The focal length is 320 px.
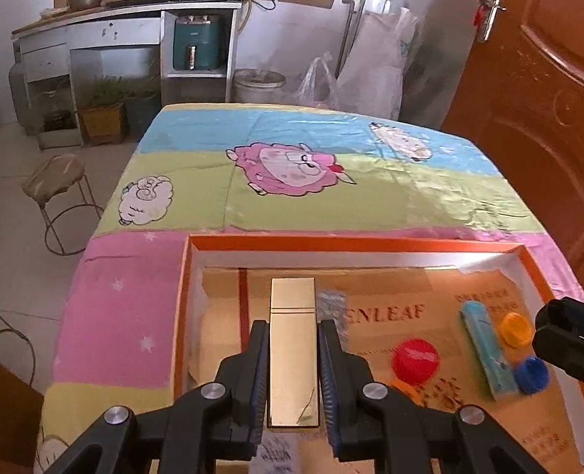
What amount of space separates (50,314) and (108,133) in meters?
1.057

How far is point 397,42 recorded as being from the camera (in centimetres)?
106.4

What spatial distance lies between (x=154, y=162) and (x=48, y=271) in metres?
0.949

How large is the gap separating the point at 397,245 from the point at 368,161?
171 mm

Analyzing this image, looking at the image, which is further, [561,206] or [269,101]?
[269,101]

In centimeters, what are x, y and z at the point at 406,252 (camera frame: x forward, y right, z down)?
(23.8, 8.9, 1.2)

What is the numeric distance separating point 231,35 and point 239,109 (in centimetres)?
107.0

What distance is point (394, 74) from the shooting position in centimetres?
115.4

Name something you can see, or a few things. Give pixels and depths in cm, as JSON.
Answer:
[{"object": "gold box", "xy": [293, 351], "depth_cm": 11.0}]

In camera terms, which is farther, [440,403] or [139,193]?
[139,193]

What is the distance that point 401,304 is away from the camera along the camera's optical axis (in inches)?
8.83

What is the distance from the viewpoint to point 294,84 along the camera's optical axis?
1.657 meters

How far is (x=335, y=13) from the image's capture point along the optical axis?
1.535m

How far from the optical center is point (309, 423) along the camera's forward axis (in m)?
0.094

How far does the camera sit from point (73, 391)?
13.9 cm

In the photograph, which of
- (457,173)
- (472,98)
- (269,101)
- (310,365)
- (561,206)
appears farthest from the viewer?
(269,101)

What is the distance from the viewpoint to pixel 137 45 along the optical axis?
4.153 feet

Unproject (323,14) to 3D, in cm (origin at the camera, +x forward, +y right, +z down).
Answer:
(153.6, 17.8, -130.8)
